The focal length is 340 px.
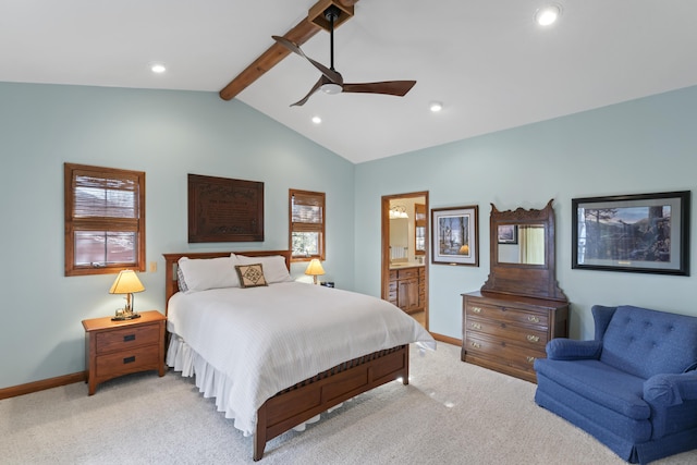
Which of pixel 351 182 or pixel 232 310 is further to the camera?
pixel 351 182

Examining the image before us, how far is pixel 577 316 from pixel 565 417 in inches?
48.4

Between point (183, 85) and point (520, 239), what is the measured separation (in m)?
4.40

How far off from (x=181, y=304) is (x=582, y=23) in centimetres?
432

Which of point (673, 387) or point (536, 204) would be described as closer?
point (673, 387)

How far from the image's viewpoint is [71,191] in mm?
3438

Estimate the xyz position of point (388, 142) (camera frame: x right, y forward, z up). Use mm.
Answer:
(597, 5043, 1359)

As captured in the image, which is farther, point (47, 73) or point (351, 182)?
point (351, 182)

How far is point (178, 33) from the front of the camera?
9.35 ft

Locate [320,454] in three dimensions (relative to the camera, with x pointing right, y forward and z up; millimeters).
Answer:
(-191, 2311, -1530)

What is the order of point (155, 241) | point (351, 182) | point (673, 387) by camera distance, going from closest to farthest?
point (673, 387), point (155, 241), point (351, 182)

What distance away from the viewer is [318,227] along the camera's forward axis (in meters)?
5.61

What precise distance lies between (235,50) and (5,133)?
2.27 meters

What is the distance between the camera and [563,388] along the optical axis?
106 inches

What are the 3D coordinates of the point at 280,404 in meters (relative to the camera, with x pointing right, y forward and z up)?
(-0.48, 2.39, -1.22)

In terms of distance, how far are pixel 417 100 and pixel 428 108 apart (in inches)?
7.6

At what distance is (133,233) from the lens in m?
3.86

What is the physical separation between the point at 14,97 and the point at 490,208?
204 inches

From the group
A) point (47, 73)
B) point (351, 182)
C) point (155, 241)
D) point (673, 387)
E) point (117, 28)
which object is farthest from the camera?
point (351, 182)

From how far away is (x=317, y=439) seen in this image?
8.16 feet

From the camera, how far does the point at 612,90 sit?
317 cm

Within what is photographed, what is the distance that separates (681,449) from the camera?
2.34 metres

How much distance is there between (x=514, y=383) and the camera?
3.41 m
